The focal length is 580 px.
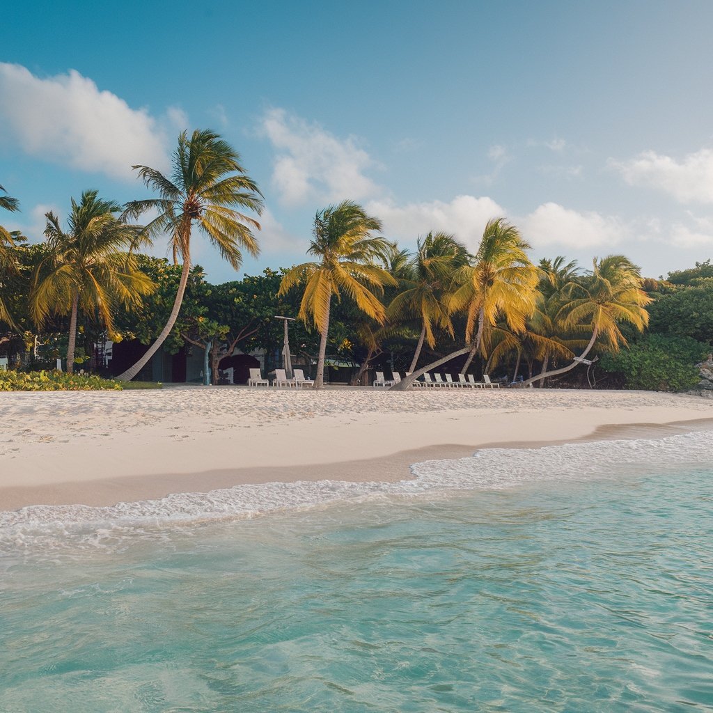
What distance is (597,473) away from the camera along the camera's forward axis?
305 inches

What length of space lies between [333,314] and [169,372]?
8485 mm

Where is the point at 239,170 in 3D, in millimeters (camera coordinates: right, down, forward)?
(-3682, -5845, 18266)

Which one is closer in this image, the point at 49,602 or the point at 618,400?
the point at 49,602

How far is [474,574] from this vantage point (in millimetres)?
3820

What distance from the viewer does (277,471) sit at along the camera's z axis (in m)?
7.07

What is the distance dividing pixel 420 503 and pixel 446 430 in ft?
16.3

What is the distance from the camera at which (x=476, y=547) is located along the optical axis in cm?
438

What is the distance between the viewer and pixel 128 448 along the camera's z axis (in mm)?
7492

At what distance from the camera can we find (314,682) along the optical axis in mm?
2566

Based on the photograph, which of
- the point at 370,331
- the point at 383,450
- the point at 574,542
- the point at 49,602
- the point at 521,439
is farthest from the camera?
the point at 370,331

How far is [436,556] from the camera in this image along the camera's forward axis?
165 inches

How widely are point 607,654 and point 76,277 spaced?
19095 mm

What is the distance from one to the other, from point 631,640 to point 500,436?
7783 millimetres

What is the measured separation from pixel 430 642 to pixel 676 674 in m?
1.11

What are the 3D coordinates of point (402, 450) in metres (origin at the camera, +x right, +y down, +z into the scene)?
(0.69, 1.42, 8.81)

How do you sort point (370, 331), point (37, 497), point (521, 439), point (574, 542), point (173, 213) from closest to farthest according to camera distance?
point (574, 542) → point (37, 497) → point (521, 439) → point (173, 213) → point (370, 331)

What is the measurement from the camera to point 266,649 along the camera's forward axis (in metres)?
2.83

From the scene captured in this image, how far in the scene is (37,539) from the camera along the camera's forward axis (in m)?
4.45

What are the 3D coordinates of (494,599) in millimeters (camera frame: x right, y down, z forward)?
(812, 1433, 3438)

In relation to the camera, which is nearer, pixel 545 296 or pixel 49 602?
pixel 49 602

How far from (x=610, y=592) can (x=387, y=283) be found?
2069 cm

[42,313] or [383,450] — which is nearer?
[383,450]
